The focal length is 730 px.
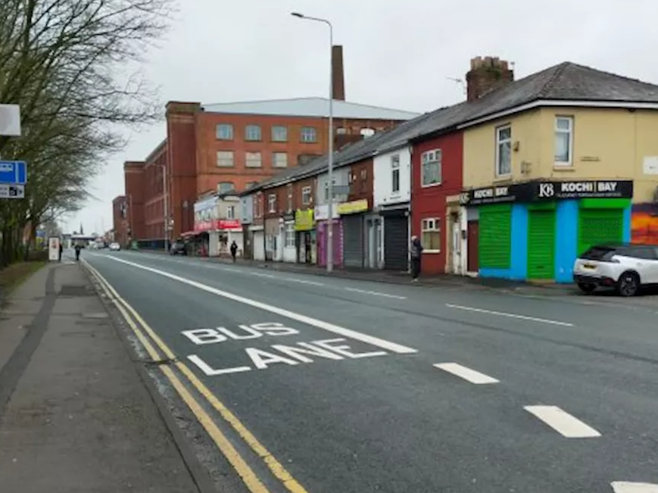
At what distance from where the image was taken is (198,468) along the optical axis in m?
5.14

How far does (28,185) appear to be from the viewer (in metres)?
34.2

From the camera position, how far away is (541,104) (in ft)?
83.6

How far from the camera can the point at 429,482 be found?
4947mm

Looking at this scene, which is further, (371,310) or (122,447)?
(371,310)

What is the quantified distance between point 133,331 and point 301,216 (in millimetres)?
34055

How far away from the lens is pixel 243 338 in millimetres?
12073

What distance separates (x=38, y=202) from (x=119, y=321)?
3844cm

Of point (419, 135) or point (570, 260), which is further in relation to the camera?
point (419, 135)

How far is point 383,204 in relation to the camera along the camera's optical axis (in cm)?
3689

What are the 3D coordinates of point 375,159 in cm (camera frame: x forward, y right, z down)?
(3806, 239, -444)

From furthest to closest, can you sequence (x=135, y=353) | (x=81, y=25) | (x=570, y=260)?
(x=570, y=260)
(x=81, y=25)
(x=135, y=353)

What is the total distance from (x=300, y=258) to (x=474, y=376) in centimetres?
4041

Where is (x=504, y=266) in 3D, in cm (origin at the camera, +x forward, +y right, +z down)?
(2741, 649, 78)

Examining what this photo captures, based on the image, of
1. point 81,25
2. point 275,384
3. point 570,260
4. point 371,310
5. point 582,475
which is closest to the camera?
point 582,475

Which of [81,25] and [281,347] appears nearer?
[281,347]

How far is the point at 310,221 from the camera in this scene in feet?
151

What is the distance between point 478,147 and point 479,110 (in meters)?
1.53

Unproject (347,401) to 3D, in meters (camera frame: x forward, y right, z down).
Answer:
(7.37, 0.19, 1.58)

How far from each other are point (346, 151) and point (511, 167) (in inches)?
807

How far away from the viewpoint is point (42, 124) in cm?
2676

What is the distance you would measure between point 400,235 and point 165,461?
3058 cm

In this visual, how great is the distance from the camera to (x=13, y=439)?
5819 millimetres
